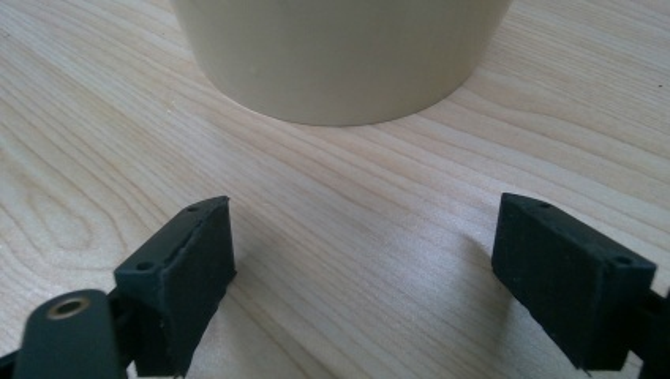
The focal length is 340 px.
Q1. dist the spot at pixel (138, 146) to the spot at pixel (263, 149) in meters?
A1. roughly 0.045 m

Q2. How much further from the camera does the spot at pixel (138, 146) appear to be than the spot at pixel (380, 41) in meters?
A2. roughly 0.027 m

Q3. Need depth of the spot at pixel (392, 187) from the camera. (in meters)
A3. roughly 0.115 m

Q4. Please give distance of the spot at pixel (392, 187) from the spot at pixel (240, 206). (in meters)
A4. roughly 0.050 m

